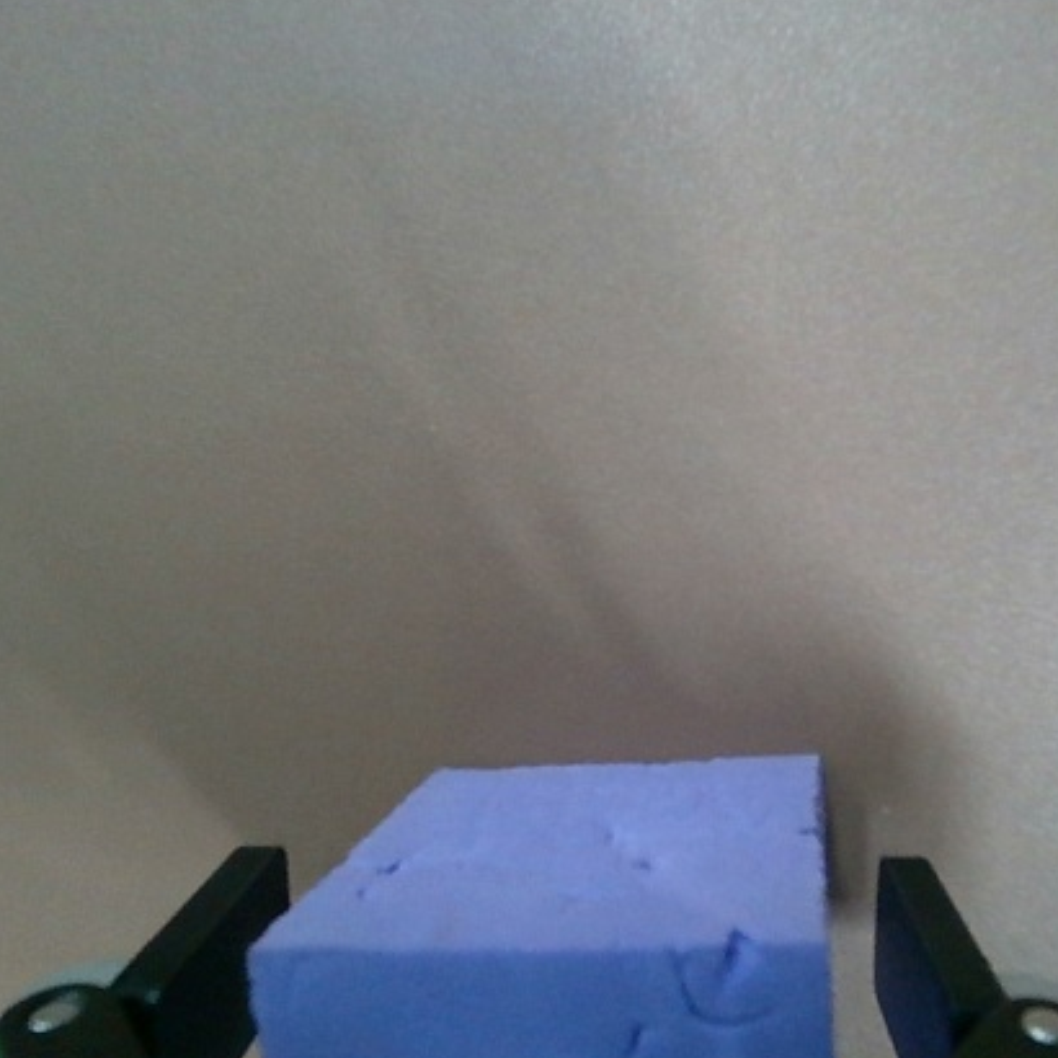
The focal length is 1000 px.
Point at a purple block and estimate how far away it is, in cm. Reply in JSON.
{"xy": [579, 950], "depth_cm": 10.1}
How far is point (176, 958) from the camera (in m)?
0.117
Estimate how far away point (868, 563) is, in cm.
15.1
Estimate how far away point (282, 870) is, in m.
0.148
